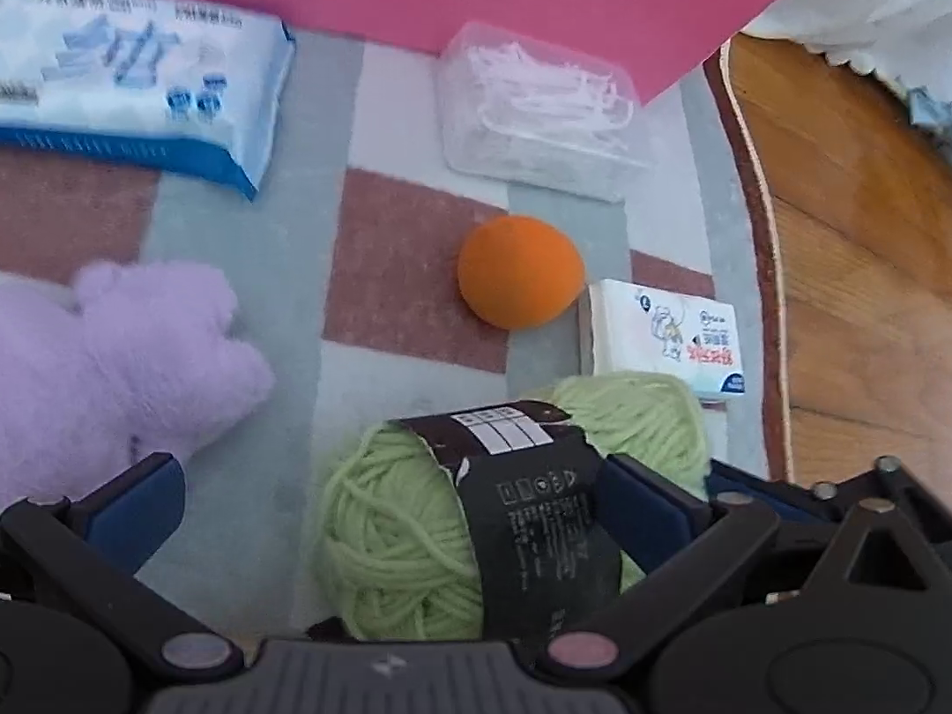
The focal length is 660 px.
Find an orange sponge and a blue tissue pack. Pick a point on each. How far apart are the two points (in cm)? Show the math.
Orange sponge: at (519, 270), depth: about 21.3 cm
Blue tissue pack: at (114, 81), depth: about 19.3 cm
Difference across the image: about 14.6 cm
Depth difference = 21.3 - 19.3 = 2.0 cm
Total distance = sqrt(difference across the image^2 + depth difference^2) = sqrt(14.6^2 + 2.0^2) = 14.7 cm
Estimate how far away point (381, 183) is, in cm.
24.2
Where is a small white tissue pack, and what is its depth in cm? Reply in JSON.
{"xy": [660, 337], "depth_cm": 23.9}
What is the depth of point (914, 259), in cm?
42.3
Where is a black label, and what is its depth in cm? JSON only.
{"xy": [474, 509], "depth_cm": 13.7}
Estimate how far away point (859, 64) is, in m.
0.466
